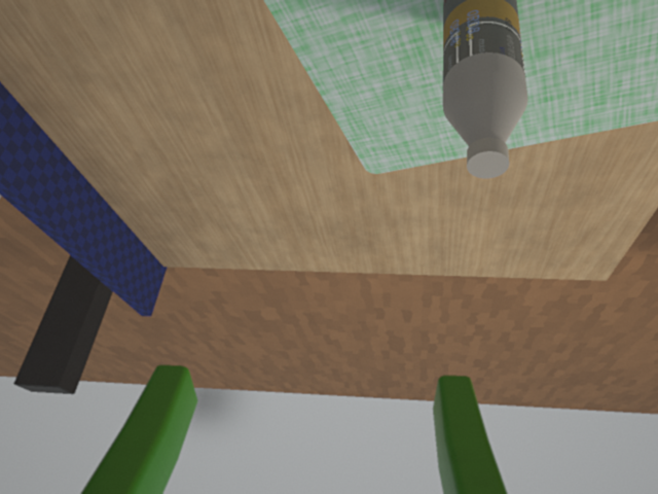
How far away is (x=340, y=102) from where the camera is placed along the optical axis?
1.955ft

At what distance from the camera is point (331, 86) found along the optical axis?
0.578 meters

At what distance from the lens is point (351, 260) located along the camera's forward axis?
3.030ft

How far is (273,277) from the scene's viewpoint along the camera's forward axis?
276.0 centimetres

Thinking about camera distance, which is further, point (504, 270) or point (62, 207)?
point (504, 270)

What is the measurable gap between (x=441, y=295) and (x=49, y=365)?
1.819 metres

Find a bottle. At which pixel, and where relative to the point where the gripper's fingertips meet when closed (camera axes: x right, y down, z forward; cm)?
[483,79], offset (11.7, -16.1, 22.1)

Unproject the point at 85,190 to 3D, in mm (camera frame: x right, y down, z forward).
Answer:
(-366, -85, 800)

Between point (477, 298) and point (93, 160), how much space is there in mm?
2297

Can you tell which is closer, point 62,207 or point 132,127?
point 132,127

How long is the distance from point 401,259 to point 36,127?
1.903ft

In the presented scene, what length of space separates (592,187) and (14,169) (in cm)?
75.4

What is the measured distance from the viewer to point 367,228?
2.706 feet

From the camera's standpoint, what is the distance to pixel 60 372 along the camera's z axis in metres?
1.951

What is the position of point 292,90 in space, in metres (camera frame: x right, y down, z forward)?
(-0.041, -0.182, 0.590)

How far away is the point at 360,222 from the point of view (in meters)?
0.812

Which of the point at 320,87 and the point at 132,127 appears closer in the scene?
the point at 320,87

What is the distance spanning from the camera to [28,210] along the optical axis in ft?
2.295
